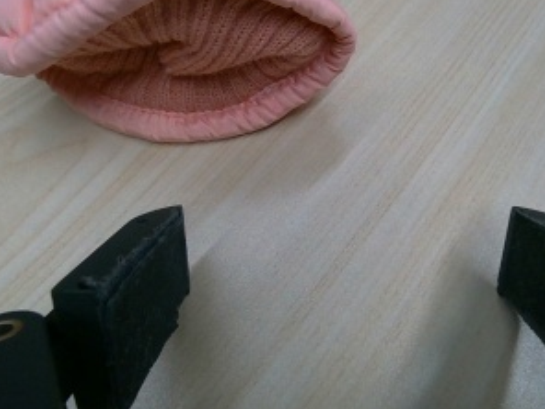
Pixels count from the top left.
d(the spot at (91, 150), the spot at (459, 385)) (centimetres):
12
the spot at (459, 385) or the spot at (361, 45) in front:
spot at (459, 385)
depth reading for the spot at (457, 352) (centimetres):
9
true distance the spot at (153, 174) to the spot at (337, 275) (centimetres):
6
viewer distance to the spot at (153, 174) (centimetres):
12
depth to the spot at (91, 150) (centimetres):
13
